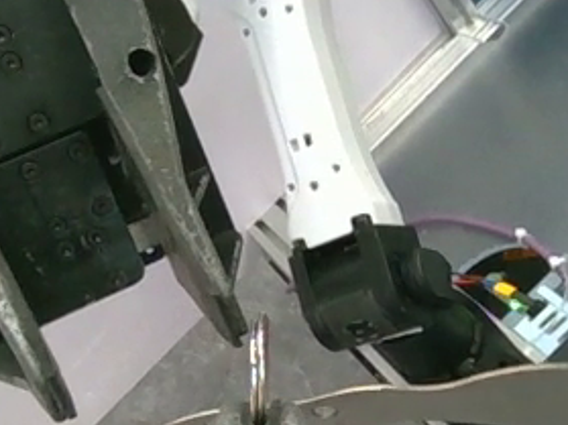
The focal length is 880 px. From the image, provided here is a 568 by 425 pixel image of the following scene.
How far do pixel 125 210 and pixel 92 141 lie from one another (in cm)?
2.4

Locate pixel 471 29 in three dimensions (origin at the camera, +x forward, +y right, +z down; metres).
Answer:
(0.875, 0.180, -0.174)

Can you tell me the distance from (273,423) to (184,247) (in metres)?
0.083

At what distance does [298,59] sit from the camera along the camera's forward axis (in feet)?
1.864

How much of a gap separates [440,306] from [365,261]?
64 millimetres

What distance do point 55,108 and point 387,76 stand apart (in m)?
0.663

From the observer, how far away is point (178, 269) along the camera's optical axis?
222 millimetres

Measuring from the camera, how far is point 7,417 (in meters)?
0.855

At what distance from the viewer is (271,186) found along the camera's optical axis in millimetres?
885

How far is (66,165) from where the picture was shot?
0.261 meters

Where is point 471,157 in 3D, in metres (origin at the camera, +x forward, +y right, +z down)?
(0.768, 0.160, -0.045)

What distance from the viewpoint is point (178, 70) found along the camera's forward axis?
1.296 feet

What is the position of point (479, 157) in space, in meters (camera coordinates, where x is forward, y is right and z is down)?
(0.761, 0.165, -0.045)

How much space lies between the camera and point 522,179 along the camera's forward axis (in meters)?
0.712

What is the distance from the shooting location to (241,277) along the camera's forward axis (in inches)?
33.87

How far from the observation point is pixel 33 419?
2.850 feet
